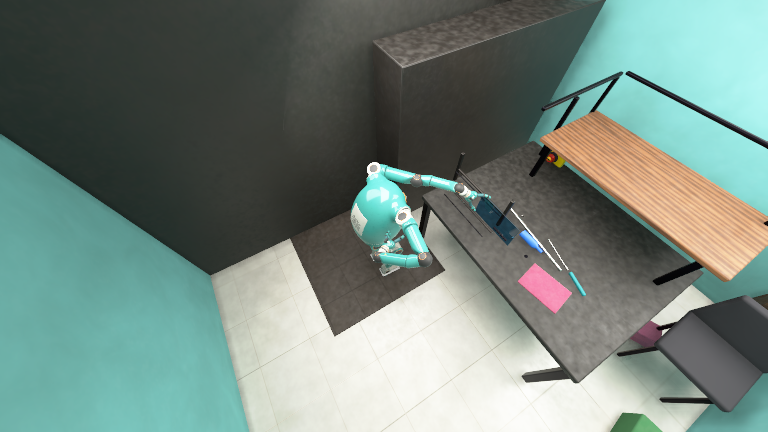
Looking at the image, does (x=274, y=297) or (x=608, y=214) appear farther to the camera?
(x=274, y=297)

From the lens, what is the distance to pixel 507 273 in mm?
2031

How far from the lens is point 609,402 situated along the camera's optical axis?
2.211 metres

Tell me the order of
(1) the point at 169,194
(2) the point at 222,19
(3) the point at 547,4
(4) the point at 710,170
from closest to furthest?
(2) the point at 222,19 → (1) the point at 169,194 → (3) the point at 547,4 → (4) the point at 710,170

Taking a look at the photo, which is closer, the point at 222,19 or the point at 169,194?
the point at 222,19

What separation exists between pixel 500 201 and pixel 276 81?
1.946 meters

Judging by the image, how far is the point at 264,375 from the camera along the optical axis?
2.330 metres

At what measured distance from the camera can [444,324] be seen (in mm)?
2542

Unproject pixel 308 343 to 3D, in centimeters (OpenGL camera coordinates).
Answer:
(-67.4, -113.8, -246.3)

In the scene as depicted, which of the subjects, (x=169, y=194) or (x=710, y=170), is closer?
(x=169, y=194)

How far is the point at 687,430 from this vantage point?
6.901ft

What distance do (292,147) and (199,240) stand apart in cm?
117.5

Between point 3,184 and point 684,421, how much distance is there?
174.31 inches

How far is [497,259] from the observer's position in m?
2.092

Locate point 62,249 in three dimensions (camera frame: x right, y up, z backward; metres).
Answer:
(-1.524, -0.159, -1.308)

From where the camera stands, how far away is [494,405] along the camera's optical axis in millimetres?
2205

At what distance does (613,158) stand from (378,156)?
1877mm

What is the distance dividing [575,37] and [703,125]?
1.213 meters

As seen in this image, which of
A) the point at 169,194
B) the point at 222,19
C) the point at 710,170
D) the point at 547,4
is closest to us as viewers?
the point at 222,19

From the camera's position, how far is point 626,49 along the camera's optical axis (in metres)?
2.387

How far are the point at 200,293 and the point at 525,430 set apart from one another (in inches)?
113.58

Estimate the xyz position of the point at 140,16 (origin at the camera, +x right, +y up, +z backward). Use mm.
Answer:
(-1094, 896, -1239)

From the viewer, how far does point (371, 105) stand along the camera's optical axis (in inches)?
89.55
